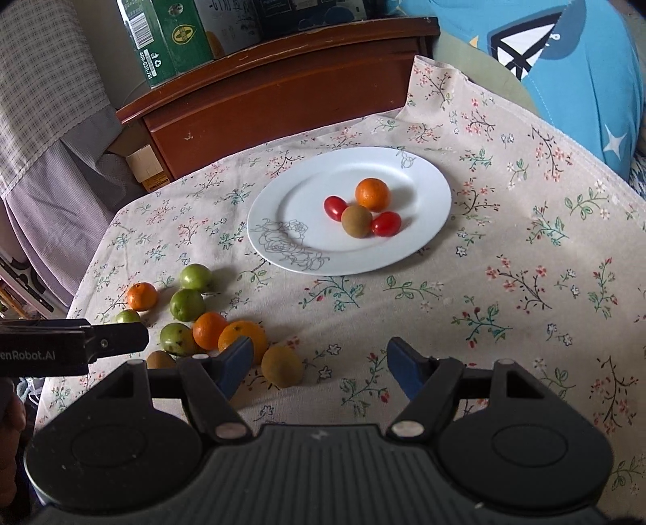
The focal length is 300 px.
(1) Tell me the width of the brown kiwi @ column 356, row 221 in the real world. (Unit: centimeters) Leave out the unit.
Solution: 2.7
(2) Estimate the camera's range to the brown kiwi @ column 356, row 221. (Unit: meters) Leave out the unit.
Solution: 0.252
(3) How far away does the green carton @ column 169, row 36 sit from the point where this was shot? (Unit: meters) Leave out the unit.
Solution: 0.276
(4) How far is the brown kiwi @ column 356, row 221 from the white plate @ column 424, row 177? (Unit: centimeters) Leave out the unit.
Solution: 10.2
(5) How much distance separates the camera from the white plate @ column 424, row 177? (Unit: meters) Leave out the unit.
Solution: 0.289
